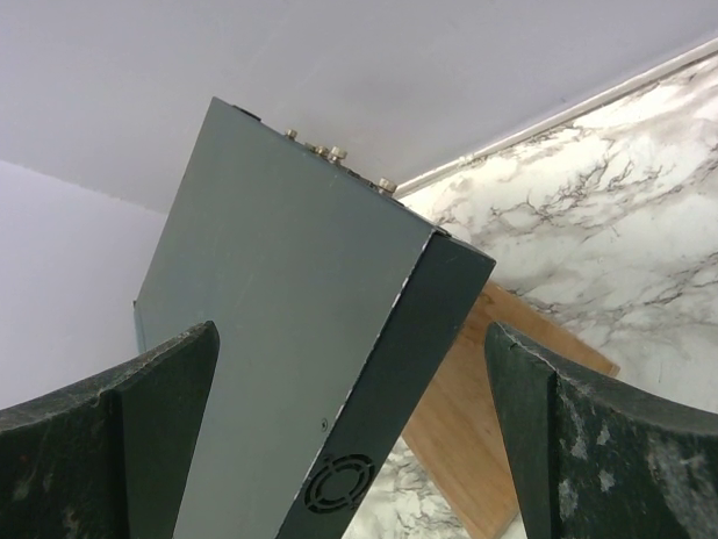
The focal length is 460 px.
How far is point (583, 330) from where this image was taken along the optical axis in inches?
17.20

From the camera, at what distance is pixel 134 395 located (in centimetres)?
9.8

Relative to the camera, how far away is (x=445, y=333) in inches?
8.07

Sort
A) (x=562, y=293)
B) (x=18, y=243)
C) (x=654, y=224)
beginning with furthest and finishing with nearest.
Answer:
1. (x=18, y=243)
2. (x=562, y=293)
3. (x=654, y=224)

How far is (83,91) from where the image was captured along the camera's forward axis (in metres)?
0.658

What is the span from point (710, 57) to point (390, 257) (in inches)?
17.47

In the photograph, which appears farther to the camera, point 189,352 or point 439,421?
point 439,421

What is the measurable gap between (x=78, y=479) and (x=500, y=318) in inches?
18.63

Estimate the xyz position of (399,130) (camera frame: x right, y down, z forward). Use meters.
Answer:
(0.058, -0.199, 0.653)

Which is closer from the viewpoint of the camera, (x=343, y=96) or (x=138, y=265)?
(x=343, y=96)

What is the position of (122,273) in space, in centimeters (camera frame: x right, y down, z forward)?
(-48.7, 0.8, 94.1)

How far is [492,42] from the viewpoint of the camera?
0.489m

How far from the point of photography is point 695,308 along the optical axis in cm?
36.8

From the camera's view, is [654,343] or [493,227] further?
[493,227]

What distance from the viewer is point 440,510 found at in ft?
1.641

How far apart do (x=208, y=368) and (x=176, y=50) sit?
553 mm

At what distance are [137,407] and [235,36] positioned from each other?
54.3cm

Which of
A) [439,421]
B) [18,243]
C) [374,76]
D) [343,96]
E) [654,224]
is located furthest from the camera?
[18,243]

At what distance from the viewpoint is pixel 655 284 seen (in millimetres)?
398

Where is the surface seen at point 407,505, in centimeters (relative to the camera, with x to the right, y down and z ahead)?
(5.8, 28.3, 54.0)

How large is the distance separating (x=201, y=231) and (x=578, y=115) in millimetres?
440

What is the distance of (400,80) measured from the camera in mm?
563

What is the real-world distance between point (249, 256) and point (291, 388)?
0.390 feet
